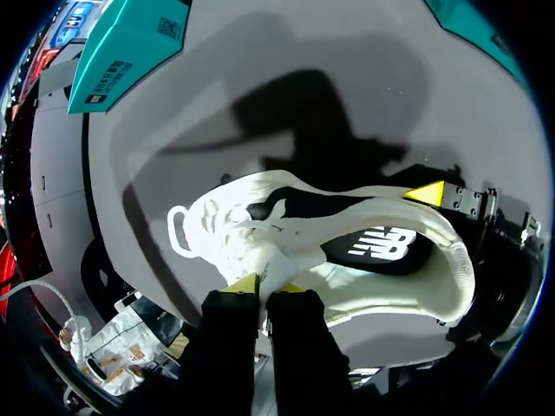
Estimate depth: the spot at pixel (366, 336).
Around 217 mm
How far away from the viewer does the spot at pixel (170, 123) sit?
Around 235 mm
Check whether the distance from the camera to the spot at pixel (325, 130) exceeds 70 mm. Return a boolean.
True
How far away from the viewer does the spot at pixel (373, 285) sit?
Around 126 mm
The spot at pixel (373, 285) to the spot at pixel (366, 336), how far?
Around 188 mm
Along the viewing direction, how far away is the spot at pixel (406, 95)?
Around 124 mm
